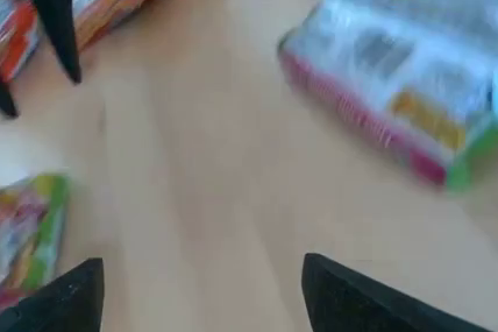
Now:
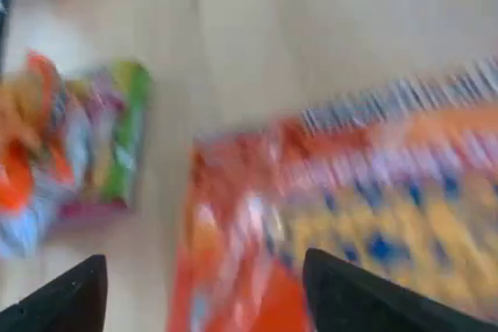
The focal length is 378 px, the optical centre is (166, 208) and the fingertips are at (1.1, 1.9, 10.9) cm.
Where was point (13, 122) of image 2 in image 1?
out of view
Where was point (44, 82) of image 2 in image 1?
out of view
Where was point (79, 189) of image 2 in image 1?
[4, 283]
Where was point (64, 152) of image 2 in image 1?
out of view
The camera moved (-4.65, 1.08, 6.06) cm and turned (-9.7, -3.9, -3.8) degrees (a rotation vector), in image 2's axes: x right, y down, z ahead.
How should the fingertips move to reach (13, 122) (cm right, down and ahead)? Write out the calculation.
Same point in image 1: out of view, so can't triangulate
Depth ≈ 17.8 cm
Right of the camera = (x − centre x) × depth ÷ focal length = (13 − 166) × 17.8 ÷ 378 = -7.2 cm
Down from the camera = (y − centre y) × depth ÷ focal length = (122 − 208) × 17.8 ÷ 378 = -4.0 cm
Offset = (right, down, depth) − fingertips = (-7.2, -4.0, 17.8) − (1.1, 1.9, 10.9) = (-8.3, -5.9, 6.9) cm
Between the fingers? no
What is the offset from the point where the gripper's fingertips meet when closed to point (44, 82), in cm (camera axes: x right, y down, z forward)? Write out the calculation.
Same point in image 1: out of view, so can't triangulate
Depth ≈ 21.8 cm
Right of the camera = (x − centre x) × depth ÷ focal length = (44 − 166) × 21.8 ÷ 378 = -7.0 cm
Down from the camera = (y − centre y) × depth ÷ focal length = (82 − 208) × 21.8 ÷ 378 = -7.3 cm
Offset = (right, down, depth) − fingertips = (-7.0, -7.3, 21.8) − (1.1, 1.9, 10.9) = (-8.1, -9.2, 10.9) cm
Between the fingers? no
